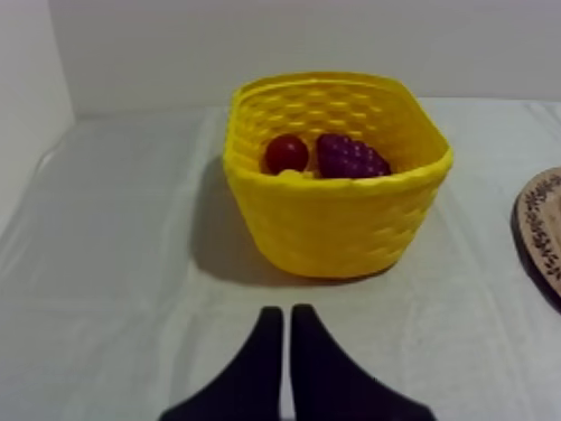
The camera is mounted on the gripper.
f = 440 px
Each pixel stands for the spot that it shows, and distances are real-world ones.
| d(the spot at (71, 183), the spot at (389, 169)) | 42.8 centimeters |
